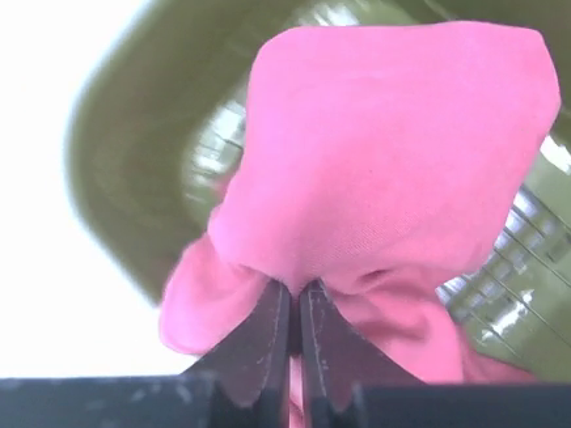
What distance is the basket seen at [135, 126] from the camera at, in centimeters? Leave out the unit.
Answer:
35.9
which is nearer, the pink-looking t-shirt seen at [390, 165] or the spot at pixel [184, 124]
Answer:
pink-looking t-shirt seen at [390, 165]
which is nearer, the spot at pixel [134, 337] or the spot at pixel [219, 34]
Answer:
spot at pixel [219, 34]
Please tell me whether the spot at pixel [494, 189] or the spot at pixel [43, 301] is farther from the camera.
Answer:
spot at pixel [43, 301]
